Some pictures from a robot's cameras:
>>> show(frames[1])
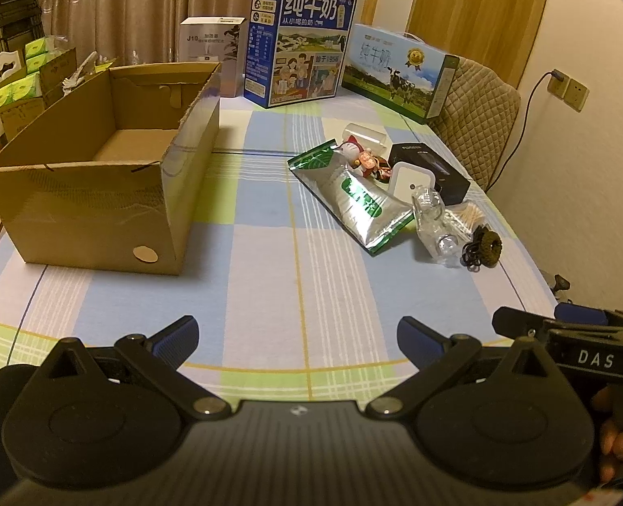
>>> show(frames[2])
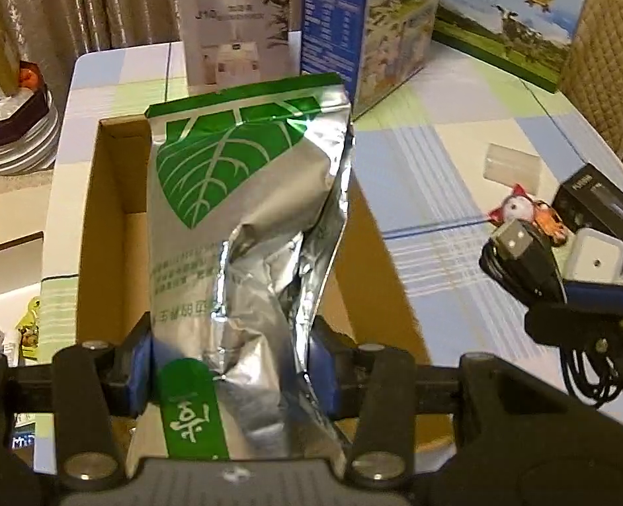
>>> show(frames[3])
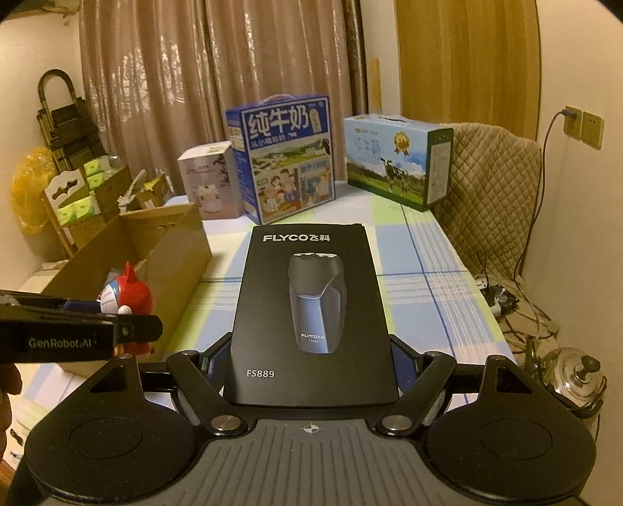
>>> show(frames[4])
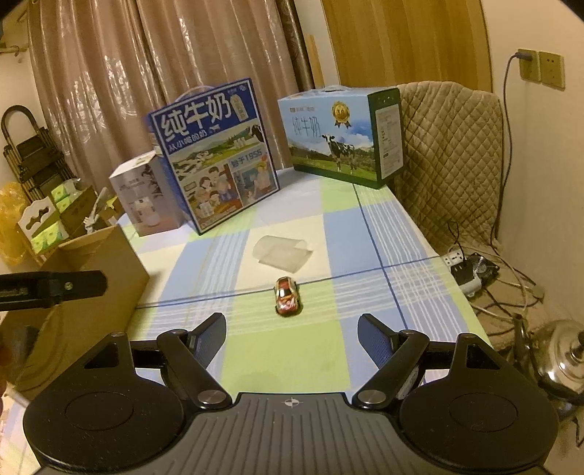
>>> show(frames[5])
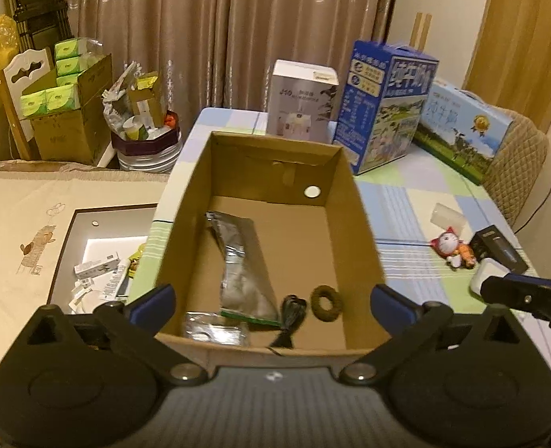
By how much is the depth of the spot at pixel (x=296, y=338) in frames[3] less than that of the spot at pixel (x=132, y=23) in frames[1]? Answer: 93.9 cm
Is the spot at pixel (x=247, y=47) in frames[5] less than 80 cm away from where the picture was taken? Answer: no
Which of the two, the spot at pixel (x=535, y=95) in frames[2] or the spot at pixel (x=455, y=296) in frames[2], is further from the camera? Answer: the spot at pixel (x=535, y=95) in frames[2]
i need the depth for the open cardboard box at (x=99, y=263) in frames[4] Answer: approx. 34.5 cm
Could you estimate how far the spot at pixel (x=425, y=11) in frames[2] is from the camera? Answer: approx. 63.5 cm
